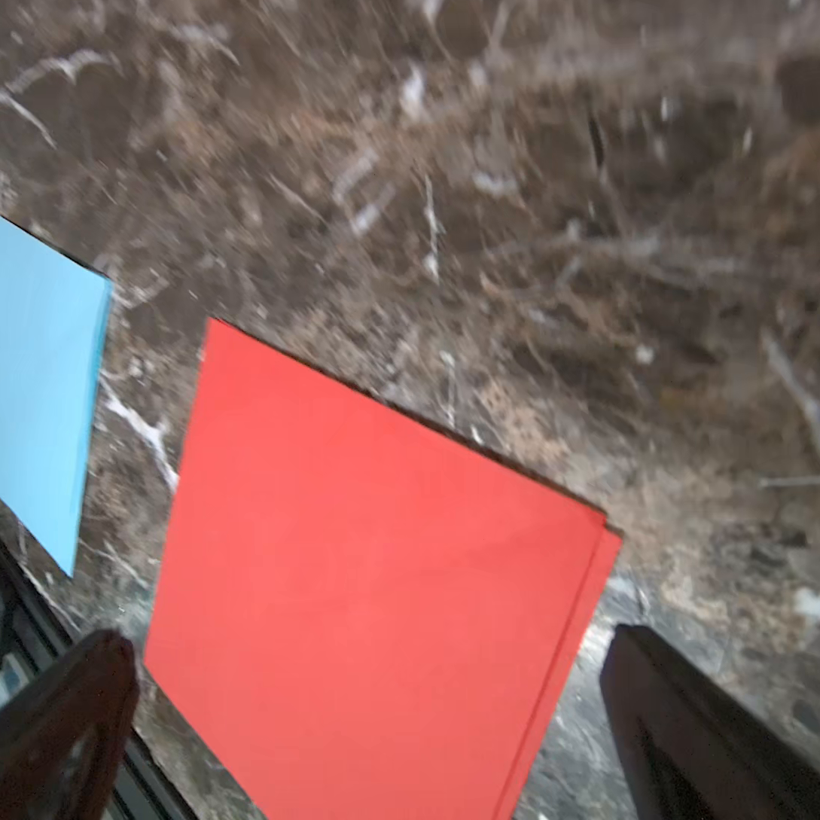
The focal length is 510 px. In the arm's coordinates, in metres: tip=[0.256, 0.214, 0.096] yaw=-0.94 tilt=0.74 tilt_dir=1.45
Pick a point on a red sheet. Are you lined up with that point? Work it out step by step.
Red sheet: pixel (383, 580)
Where the gripper would land if lowered vertically: (516, 536)
Gap right in the picture ~ -0.053 m
Gap up in the picture ~ -0.025 m
Picture right, in the arm's axes = (cos(yaw), sin(yaw)) = (cos(-0.94), sin(-0.94)) = (0.590, -0.808)
Picture up, in the arm's axes = (-sin(yaw), cos(yaw)) = (0.808, 0.590)
Move = gap right * picture right + gap up * picture up = -0.053 * (0.590, -0.808) + (-0.025) * (0.808, 0.590) = (-0.051, 0.028) m
Target = tip + move = (0.256, 0.214) + (-0.051, 0.028) = (0.205, 0.242) m
Distance to move = sqrt((-0.051)**2 + 0.028**2) = 0.058 m
Lined up (within 0.02 m)? 0.058 >= 0.02, so no
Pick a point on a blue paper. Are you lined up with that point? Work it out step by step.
Blue paper: pixel (42, 306)
Where the gripper would land if lowered vertically: (516, 536)
Gap right in the picture ~ -0.328 m
Gap up in the picture ~ 0.092 m
Picture right, in the arm's axes = (cos(yaw), sin(yaw)) = (cos(-0.94), sin(-0.94)) = (0.590, -0.808)
Picture up, in the arm's axes = (-sin(yaw), cos(yaw)) = (0.808, 0.590)
Move = gap right * picture right + gap up * picture up = -0.328 * (0.590, -0.808) + 0.092 * (0.808, 0.590) = (-0.119, 0.319) m
Target = tip + move = (0.256, 0.214) + (-0.119, 0.319) = (0.137, 0.533) m
Distance to move = sqrt((-0.119)**2 + 0.319**2) = 0.340 m
Lined up (within 0.02 m)? 0.340 >= 0.02, so no
